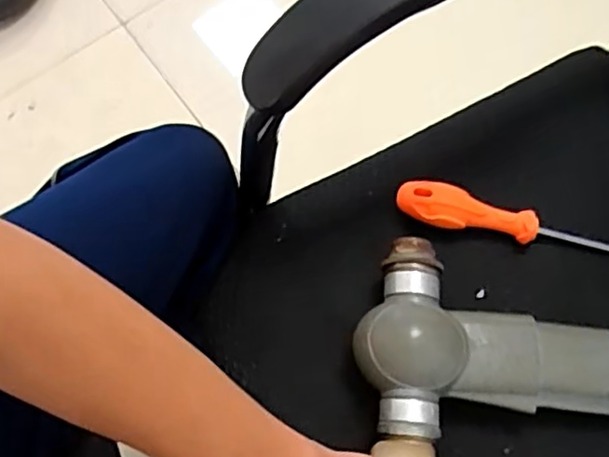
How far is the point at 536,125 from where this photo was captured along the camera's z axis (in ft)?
1.776

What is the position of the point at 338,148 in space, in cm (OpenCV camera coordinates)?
(2.9, -6.8, 54.1)

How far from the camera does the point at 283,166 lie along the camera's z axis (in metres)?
0.522

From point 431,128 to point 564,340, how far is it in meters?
0.212

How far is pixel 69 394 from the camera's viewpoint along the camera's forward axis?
0.312m

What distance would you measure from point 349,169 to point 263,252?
108 mm

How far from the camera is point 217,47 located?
1.214 metres

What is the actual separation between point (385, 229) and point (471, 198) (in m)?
0.071

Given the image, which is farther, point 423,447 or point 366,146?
point 366,146

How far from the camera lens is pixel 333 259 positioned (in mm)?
512

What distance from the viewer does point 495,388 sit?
17.49 inches

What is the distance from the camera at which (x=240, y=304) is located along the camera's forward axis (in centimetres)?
49.7

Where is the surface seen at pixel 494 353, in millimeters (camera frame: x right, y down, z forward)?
(130, 84, 449)

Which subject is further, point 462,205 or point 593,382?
point 462,205

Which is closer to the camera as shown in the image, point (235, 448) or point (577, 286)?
point (235, 448)

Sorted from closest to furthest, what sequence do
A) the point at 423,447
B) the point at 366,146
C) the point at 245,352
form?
the point at 423,447 → the point at 245,352 → the point at 366,146

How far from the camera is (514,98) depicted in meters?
0.581

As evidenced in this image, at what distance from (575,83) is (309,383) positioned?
353 mm

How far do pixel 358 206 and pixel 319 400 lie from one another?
154 mm

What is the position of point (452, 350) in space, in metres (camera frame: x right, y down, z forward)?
(0.099, 0.081, 0.443)

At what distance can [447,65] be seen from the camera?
20.96 inches

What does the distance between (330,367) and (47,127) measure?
0.845 metres

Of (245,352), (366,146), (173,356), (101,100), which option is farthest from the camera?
(101,100)
